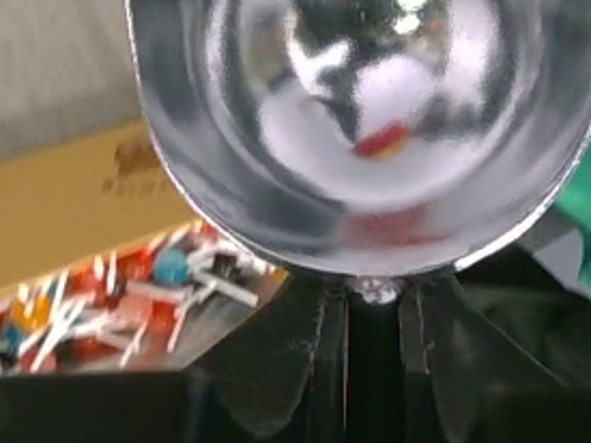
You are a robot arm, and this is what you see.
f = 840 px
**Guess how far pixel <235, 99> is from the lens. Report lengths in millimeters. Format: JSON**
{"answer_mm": 106}

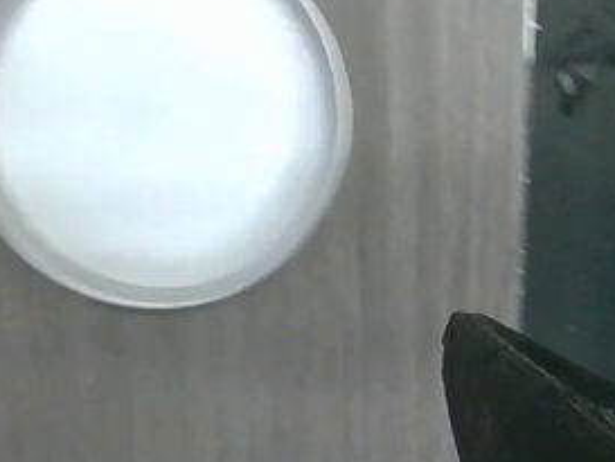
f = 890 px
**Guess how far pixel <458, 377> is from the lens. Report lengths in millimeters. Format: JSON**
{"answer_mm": 145}

